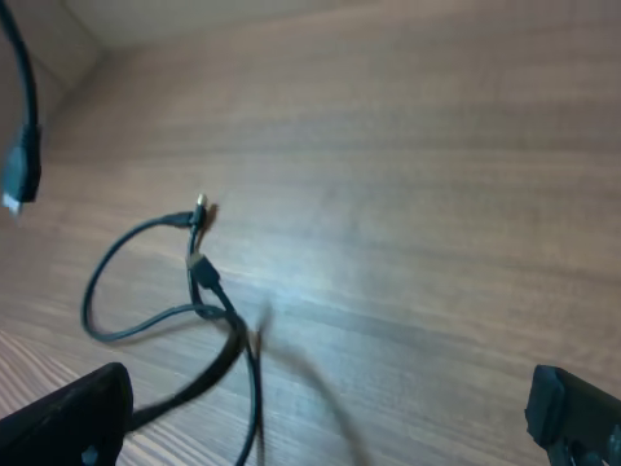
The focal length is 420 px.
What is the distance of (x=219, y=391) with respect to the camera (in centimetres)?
31.1

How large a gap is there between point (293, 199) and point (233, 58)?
0.299 meters

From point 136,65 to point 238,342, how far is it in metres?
0.578

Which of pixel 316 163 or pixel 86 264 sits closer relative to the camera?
pixel 316 163

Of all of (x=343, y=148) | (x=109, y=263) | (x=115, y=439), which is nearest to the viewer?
(x=115, y=439)

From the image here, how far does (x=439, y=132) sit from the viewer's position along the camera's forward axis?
13.85 inches

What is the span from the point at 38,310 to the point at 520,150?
0.495m

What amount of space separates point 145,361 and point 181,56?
0.487 m

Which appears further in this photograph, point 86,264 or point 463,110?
point 86,264

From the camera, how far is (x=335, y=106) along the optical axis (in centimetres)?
43.0

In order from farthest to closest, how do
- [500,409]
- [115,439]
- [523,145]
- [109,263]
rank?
1. [109,263]
2. [523,145]
3. [500,409]
4. [115,439]

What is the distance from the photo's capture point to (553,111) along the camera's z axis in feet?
1.026

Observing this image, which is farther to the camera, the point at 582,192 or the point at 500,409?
the point at 582,192

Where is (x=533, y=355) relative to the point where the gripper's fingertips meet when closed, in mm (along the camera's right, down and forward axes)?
(123, 36, 138)

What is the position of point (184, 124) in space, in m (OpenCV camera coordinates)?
(-0.159, -0.137, 0.540)

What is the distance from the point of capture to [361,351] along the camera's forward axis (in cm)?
27.9

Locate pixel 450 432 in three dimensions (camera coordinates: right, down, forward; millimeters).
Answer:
(79, 112, 231)

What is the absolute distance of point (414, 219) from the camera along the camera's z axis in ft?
1.037

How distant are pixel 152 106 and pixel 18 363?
0.360 meters

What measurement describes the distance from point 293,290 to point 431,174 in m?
0.144

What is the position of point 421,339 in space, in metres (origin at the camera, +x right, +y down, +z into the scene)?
(0.071, 0.069, 0.266)

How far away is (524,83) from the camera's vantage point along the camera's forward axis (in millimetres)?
339

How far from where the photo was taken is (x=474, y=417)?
229mm

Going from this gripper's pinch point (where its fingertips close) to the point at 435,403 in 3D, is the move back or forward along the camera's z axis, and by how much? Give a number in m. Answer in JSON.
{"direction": "forward", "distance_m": 0.148}

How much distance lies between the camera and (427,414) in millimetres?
241

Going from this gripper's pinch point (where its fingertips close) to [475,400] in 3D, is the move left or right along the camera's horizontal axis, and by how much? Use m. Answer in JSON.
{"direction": "right", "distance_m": 0.089}

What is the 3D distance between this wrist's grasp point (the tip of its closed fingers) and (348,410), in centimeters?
18.5
